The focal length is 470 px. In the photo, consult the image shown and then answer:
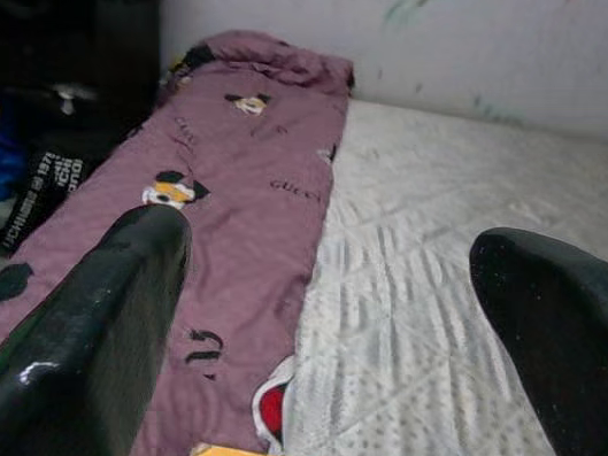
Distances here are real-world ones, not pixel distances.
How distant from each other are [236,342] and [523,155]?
38.84 inches

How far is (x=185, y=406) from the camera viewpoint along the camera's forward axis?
45.0cm

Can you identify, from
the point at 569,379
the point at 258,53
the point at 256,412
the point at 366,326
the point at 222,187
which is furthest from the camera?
the point at 258,53

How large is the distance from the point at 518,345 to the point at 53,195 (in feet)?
3.890

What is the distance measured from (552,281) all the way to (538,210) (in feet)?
3.243

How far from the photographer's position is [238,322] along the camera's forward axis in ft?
1.835

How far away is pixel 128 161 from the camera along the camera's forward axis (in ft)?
2.802

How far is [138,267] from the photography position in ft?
0.241

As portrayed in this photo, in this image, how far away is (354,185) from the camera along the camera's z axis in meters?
0.933

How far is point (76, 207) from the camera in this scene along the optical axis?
72.3 cm

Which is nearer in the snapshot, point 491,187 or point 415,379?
point 415,379

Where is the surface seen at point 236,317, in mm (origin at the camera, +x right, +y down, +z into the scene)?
(-82, 107, 564)

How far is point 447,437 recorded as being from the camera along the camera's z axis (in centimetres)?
50.3

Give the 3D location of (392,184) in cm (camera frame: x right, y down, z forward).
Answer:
(18.1, -9.0, 96.2)

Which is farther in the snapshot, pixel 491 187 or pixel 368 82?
pixel 368 82

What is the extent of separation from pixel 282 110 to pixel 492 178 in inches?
20.30

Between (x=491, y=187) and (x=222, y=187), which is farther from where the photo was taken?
(x=491, y=187)

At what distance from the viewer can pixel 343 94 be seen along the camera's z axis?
127.3 centimetres

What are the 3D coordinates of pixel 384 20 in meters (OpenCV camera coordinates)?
(0.224, -0.581, 1.279)

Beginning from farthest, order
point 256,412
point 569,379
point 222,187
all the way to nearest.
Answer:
point 222,187, point 256,412, point 569,379

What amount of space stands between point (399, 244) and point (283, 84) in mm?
672

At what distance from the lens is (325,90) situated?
1.263 metres

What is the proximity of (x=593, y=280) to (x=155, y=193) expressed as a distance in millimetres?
771
